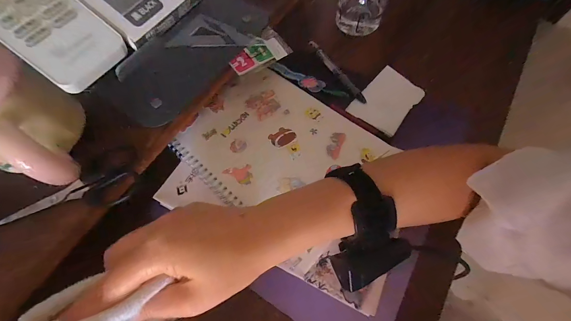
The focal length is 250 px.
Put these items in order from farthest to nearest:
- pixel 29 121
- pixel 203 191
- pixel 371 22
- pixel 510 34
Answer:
pixel 371 22 → pixel 510 34 → pixel 203 191 → pixel 29 121

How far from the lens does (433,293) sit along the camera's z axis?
0.253m

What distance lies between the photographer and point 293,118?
0.315 m

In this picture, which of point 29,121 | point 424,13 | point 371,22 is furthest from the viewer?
point 424,13

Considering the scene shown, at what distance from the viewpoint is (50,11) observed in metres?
0.169

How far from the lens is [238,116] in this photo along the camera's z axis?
314 mm

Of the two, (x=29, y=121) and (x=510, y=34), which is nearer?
(x=29, y=121)

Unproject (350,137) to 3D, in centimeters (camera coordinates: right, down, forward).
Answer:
(7.8, -2.8, 30.1)

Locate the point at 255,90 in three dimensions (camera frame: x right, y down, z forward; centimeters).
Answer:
(-3.9, -9.4, 33.3)

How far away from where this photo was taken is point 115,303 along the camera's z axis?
0.147m

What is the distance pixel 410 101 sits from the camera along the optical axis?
33.0 centimetres

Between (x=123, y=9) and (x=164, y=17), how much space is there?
0.089 feet

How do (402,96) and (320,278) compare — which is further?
(402,96)

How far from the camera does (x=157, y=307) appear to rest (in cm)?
16.1

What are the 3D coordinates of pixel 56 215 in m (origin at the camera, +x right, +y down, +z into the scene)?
(-0.214, 0.051, 0.234)

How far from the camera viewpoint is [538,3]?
0.919ft

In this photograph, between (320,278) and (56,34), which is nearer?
(56,34)

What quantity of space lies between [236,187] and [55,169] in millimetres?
159

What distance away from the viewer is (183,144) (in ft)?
0.998

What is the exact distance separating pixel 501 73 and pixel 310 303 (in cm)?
39.3

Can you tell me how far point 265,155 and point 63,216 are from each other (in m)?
0.201

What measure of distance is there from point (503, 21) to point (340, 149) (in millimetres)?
279
